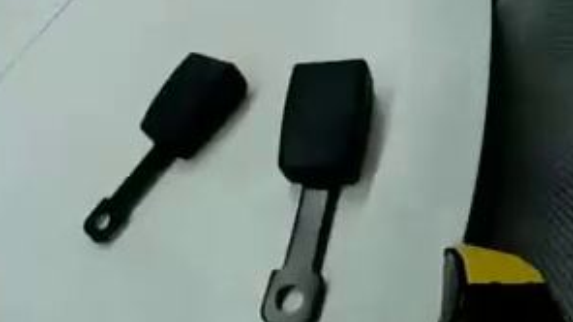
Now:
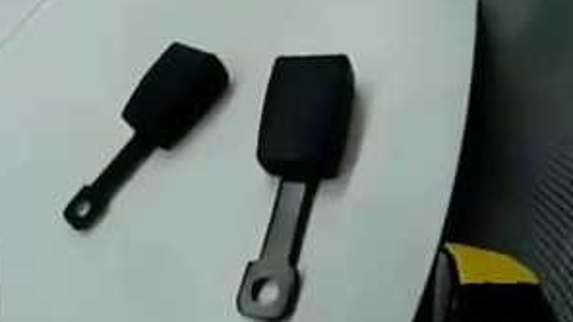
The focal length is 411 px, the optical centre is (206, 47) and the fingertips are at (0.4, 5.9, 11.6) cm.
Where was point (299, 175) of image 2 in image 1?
[320, 182]
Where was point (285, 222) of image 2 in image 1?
[308, 229]
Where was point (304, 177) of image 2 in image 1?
[326, 184]
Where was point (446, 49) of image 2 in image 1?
[461, 51]
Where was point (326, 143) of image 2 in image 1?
[347, 148]
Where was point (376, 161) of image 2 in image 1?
[397, 166]
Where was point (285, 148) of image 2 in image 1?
[306, 155]
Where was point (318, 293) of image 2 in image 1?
[342, 300]
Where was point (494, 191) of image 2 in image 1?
[515, 195]
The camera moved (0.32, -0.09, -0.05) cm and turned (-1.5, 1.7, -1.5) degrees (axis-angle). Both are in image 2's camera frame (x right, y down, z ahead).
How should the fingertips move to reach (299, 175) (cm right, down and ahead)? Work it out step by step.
Same point in image 1: (320, 182)
Lens distortion: too large to triangulate
Depth ≈ 21.6 cm
Right of the camera ≈ 5.1 cm
Down from the camera ≈ 7.1 cm
Offset = (right, down, depth) - fingertips = (5.1, 7.1, 21.6) - (0.4, 5.9, 11.6) = (4.7, 1.2, 10.0) cm
If I closed now, would that point be between the fingertips? no
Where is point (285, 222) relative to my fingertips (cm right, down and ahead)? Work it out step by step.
Same point in image 1: (308, 229)
Lens distortion: too large to triangulate
Depth ≈ 20.9 cm
Right of the camera ≈ 4.4 cm
Down from the camera ≈ 9.6 cm
Offset = (right, down, depth) - fingertips = (4.4, 9.6, 20.9) - (0.4, 5.9, 11.6) = (4.0, 3.7, 9.3) cm
If I closed now, would that point be between the fingertips? no
